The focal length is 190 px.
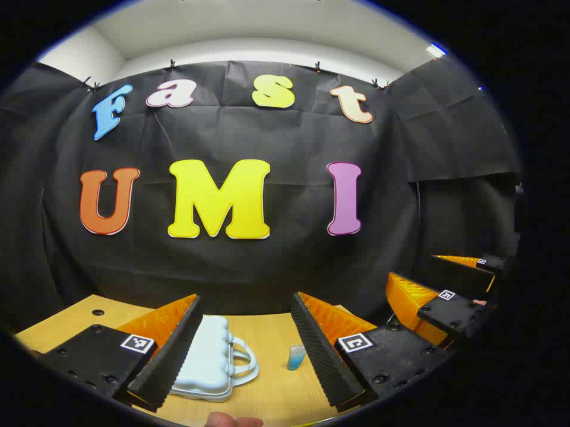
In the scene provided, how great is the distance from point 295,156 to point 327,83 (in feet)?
1.591

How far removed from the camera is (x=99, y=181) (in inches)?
15.13

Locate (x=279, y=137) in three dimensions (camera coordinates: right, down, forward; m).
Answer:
(-0.010, -0.269, 0.547)

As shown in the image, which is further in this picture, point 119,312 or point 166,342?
point 119,312

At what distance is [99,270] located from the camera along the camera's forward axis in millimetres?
381

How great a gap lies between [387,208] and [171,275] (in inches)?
30.92

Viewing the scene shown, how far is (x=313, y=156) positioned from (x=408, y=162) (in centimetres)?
45.8

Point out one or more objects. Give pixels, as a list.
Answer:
- small pale blue suitcase (208, 359)
- wooden table (271, 397)
- blue tube (295, 357)

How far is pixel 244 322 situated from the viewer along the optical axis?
0.469 metres

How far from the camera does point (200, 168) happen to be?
0.477 meters

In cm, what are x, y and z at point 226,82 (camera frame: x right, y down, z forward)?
(-18.8, -55.9, 51.5)

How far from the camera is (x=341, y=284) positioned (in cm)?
60.0

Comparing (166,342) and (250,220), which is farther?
(250,220)

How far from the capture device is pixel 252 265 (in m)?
0.512

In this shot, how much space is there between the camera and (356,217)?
606 millimetres

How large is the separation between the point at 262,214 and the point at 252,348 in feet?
1.353

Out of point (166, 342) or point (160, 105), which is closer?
point (166, 342)

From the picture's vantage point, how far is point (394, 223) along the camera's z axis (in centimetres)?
65.4
